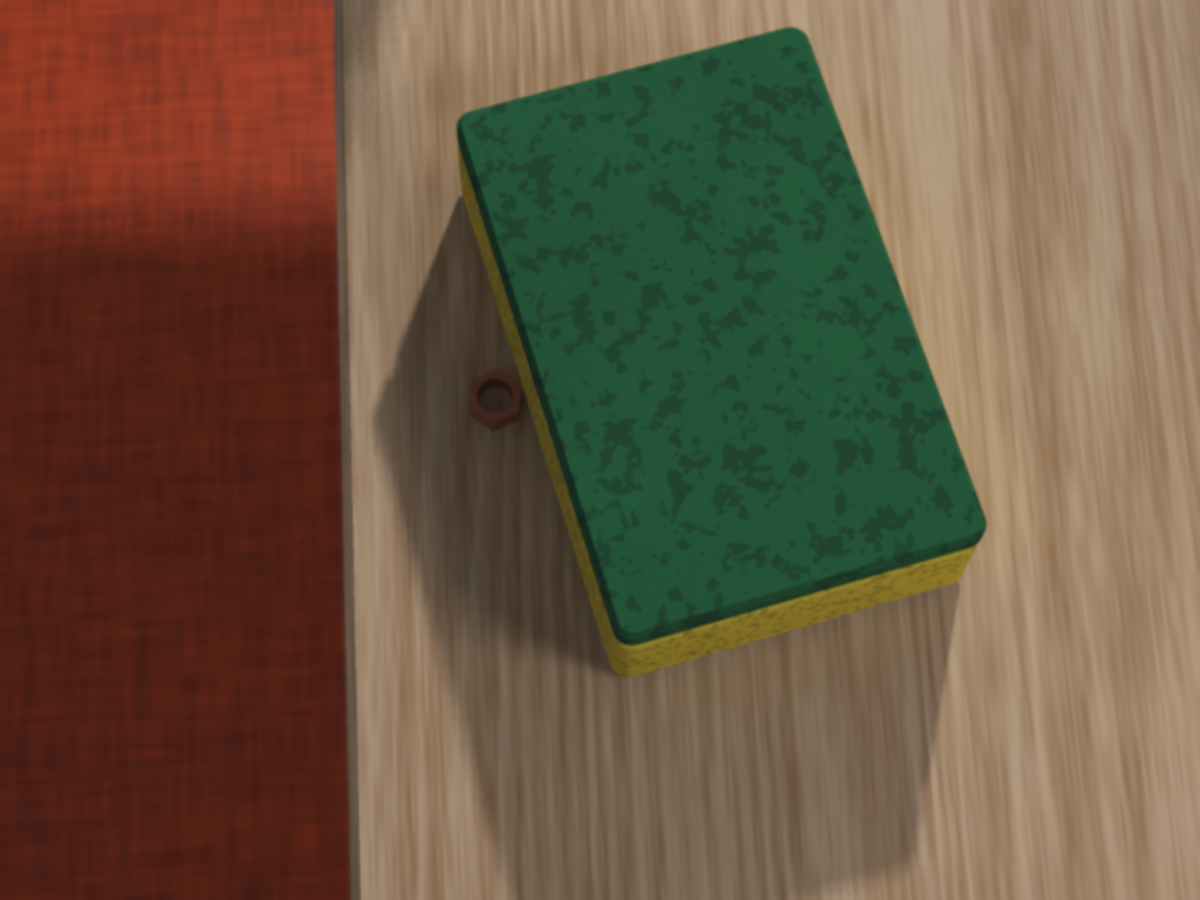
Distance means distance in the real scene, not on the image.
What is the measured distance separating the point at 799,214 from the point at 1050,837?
12.2cm

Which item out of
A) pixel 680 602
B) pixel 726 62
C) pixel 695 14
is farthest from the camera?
pixel 695 14

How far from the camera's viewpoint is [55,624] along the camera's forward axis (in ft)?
3.92

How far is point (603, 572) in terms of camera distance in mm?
453

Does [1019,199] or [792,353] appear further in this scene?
[1019,199]

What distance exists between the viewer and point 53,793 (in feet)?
3.83

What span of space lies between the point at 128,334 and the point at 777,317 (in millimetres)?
816

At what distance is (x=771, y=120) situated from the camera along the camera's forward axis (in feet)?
1.58

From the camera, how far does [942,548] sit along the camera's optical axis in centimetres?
45.6

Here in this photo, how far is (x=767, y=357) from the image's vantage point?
1.531ft

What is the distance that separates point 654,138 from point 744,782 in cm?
11.9

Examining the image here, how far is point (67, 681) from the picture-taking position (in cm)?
118.6

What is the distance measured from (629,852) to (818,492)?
0.07 m

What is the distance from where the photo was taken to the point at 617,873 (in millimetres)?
465

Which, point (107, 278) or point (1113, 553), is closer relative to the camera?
point (1113, 553)

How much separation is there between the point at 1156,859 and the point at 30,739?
79.7 centimetres

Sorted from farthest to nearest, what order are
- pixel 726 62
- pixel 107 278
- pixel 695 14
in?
1. pixel 107 278
2. pixel 695 14
3. pixel 726 62

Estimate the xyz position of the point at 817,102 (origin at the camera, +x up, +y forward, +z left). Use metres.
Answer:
(0.065, 0.484, -0.041)

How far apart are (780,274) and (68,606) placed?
30.86 inches

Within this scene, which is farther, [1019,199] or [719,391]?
[1019,199]

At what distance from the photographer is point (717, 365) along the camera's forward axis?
0.47 m

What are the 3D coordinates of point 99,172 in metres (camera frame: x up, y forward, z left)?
(0.136, 1.270, 0.245)

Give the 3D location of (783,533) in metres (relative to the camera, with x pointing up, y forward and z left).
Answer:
(-0.015, 0.456, -0.032)
